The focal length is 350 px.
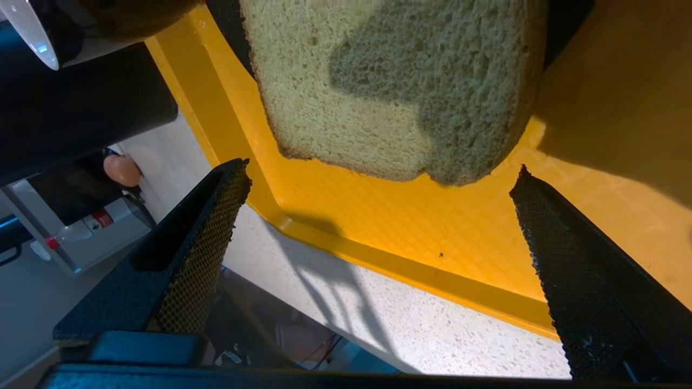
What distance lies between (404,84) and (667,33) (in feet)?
0.233

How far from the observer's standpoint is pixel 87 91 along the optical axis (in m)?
0.304

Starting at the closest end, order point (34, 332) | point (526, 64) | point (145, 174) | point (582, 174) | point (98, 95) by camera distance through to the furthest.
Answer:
point (526, 64)
point (582, 174)
point (98, 95)
point (145, 174)
point (34, 332)

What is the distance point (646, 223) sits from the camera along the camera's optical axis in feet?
0.390

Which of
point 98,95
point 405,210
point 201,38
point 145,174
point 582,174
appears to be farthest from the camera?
point 145,174

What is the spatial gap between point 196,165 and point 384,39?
0.380 meters

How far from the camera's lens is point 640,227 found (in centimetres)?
12.1

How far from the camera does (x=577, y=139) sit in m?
0.121

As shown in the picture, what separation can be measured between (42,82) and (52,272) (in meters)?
2.074

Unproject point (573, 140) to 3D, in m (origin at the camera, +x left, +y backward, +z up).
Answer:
(-0.079, -0.122, 0.020)

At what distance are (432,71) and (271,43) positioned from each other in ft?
0.259

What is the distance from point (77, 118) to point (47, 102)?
0.023m

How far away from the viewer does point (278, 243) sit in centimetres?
39.0

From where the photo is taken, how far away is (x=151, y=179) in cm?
64.5

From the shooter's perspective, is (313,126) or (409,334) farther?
(409,334)

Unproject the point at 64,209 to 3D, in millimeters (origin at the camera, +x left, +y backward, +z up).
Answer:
(702, -855, -31)

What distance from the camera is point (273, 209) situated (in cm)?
32.5

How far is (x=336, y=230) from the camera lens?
27.6 centimetres

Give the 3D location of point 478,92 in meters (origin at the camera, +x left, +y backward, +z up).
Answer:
(-0.038, -0.102, 0.031)

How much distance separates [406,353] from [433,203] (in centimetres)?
19.2

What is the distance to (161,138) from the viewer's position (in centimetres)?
47.3

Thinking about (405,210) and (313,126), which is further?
(405,210)
